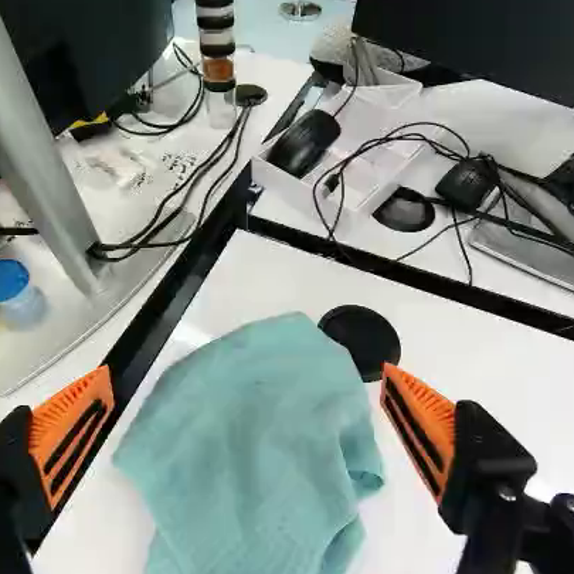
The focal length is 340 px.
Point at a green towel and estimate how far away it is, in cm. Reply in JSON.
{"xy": [250, 455], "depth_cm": 25.4}
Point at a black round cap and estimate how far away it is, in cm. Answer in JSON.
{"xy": [356, 328], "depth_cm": 36.7}
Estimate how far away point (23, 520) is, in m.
0.108
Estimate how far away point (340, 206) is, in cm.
39.4
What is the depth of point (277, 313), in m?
0.375
